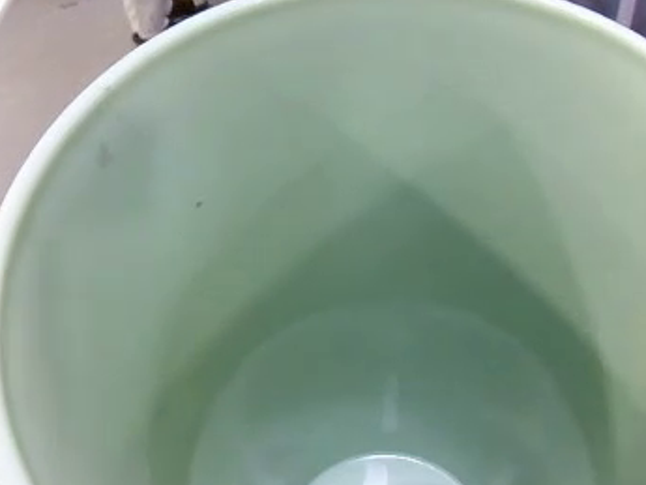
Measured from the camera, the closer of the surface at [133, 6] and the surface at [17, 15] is the surface at [133, 6].
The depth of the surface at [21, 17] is 2.74 m.
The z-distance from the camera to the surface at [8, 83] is 2.41 m.
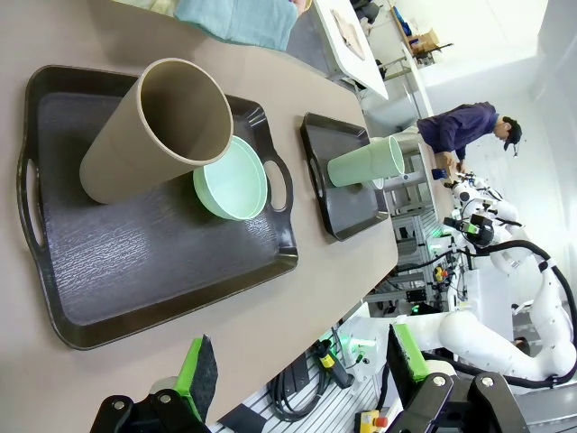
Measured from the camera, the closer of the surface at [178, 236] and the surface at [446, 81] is the surface at [178, 236].
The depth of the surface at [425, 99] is 3.26 m.
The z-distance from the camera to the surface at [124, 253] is 0.32 m.
